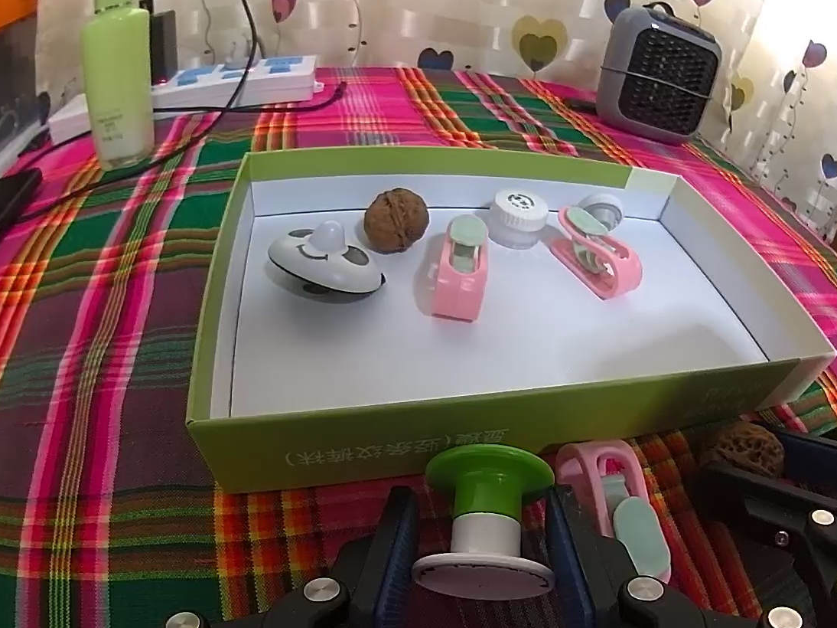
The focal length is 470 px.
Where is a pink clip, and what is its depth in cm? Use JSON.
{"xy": [615, 271], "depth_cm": 19.2}
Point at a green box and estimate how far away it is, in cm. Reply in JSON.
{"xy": [708, 340], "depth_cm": 20.4}
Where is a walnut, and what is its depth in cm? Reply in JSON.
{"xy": [394, 223], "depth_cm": 18.5}
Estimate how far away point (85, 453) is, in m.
0.112
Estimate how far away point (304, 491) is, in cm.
12.4
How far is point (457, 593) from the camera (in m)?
0.106
